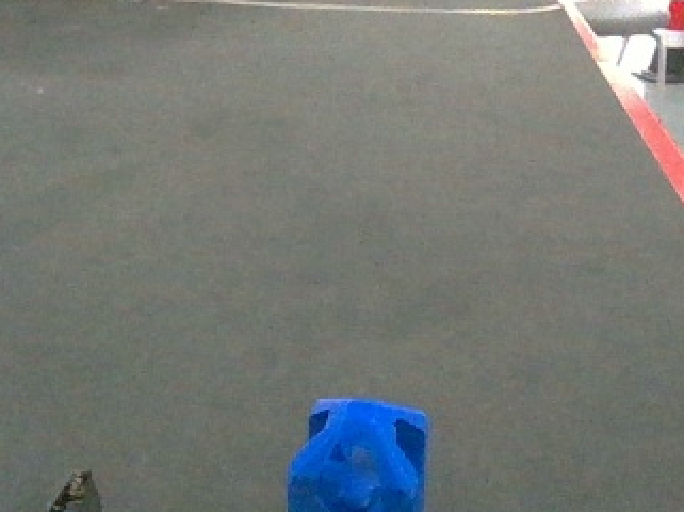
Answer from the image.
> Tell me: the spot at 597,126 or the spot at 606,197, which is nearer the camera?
The spot at 606,197.
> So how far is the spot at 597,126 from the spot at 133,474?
0.660 m.
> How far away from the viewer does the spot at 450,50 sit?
1.159 m.
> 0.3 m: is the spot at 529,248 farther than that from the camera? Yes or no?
Yes.
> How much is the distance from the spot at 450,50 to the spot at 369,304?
0.676 m.
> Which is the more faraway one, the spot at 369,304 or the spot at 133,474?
The spot at 369,304.
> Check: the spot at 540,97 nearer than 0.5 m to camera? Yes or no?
No.
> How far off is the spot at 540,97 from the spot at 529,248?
0.388 m.
